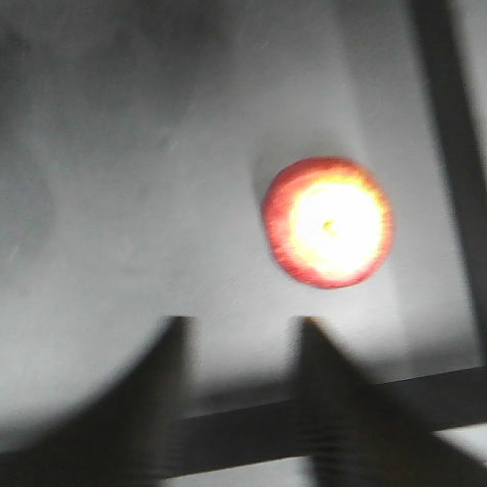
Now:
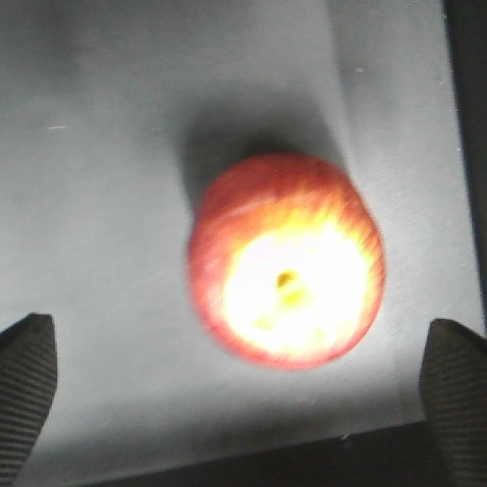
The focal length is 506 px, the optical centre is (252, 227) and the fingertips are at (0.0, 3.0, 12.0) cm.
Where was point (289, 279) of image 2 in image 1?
[330, 225]
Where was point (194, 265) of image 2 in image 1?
[269, 213]
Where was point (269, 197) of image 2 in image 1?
[317, 170]
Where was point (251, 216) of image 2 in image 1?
[306, 180]
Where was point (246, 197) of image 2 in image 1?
[303, 171]
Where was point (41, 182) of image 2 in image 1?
[159, 183]
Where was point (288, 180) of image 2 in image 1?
[329, 162]
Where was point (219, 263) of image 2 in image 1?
[287, 208]
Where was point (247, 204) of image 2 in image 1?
[303, 174]
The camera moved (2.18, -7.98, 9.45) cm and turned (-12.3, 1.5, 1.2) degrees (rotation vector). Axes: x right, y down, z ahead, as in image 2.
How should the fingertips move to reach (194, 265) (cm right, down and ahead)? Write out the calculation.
Same point in image 1: (269, 213)
Lens distortion: small
With the camera's turn undone = (269, 213) rotated by (12.3, -1.5, -1.2) degrees = (255, 102)
Shift in y = 102 − 265 = -163 px
Pixels from centre = 102 − 227 = -125 px
Depth = (focal length × move down − pixels from centre × move ahead) / shift = (506 × (-7.98) − (-125) × 9.45) / (-163) = (-4037.88 − (-1181.25)) / (-163) = -2856.63 / (-163) = 17.5 cm
Right of the camera = (x − centre x) × depth / focal length = (194 − 252) × 17.5 / 506 = -2.0 cm
Down from the camera = (y − centre y) × depth / focal length = (265 − 227) × 17.5 / 506 = 1.3 cm
Offset = (right, down, depth) − fingertips = (-2.0, 1.3, 17.5) − (0.0, 3.0, 12.0) = (-2.0, -1.7, 5.5) cm
Between the fingers? no
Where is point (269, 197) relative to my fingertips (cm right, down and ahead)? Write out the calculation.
Same point in image 1: (317, 170)
Lens distortion: small
With the camera's turn undone = (317, 170) rotated by (12.3, -1.5, -1.2) degrees = (304, 55)
Shift in y = 55 − 197 = -142 px
Pixels from centre = 55 − 227 = -172 px
Depth = (focal length × move down − pixels from centre × move ahead) / shift = (506 × (-7.98) − (-172) × 9.45) / (-142) = (-4037.88 − (-1625.4)) / (-142) = -2412.48 / (-142) = 17.0 cm
Right of the camera = (x − centre x) × depth / focal length = (269 − 252) × 17.0 / 506 = 0.6 cm
Down from the camera = (y − centre y) × depth / focal length = (197 − 227) × 17.0 / 506 = -1.0 cm
Offset = (right, down, depth) − fingertips = (0.6, -1.0, 17.0) − (0.0, 3.0, 12.0) = (0.6, -4.0, 5.0) cm
Between the fingers? no
